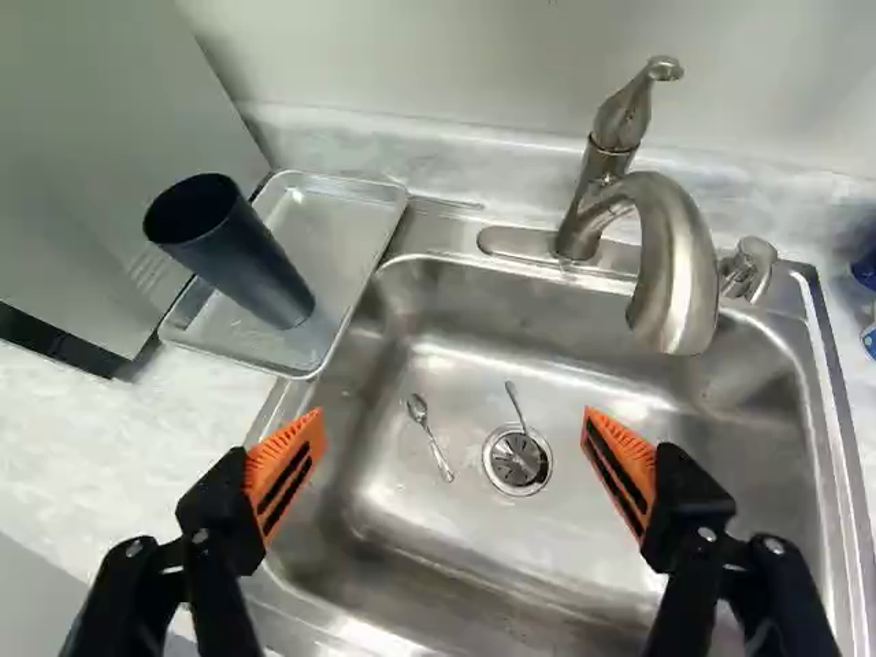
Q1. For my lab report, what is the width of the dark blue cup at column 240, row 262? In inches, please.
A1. About 3.4 inches, judging by the image.

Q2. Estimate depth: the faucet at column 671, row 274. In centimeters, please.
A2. That's 19.3 centimeters.

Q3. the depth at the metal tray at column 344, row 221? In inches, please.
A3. 19.8 inches or so.

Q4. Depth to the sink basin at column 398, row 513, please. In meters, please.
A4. It's 0.513 meters away.

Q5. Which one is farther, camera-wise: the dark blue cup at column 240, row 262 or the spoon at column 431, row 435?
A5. Looks like the spoon.

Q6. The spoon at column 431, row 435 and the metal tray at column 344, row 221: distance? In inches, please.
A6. 14.8 inches

